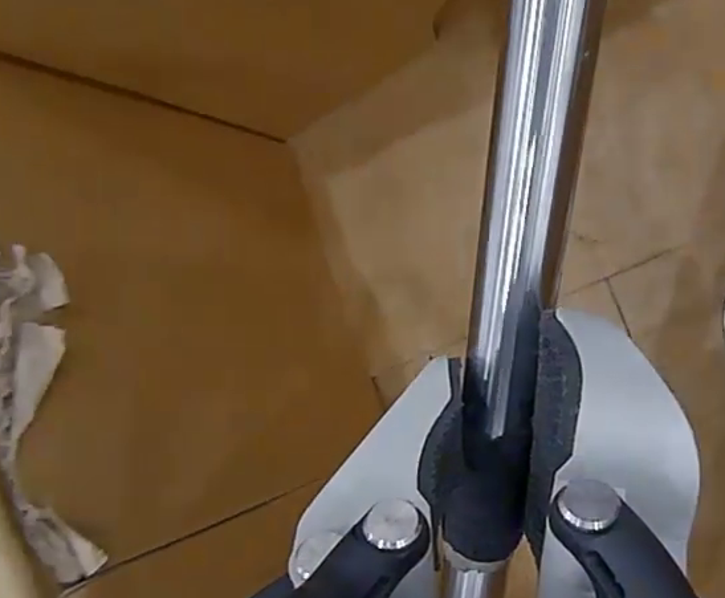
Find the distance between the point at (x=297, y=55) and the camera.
9.3 in

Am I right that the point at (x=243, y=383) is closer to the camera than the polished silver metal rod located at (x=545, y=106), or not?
no

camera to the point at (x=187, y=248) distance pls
8.8 in

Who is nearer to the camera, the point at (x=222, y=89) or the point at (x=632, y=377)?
the point at (x=632, y=377)

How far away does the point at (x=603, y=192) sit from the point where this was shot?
8.8 in

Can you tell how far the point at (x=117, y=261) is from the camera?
7.9 in

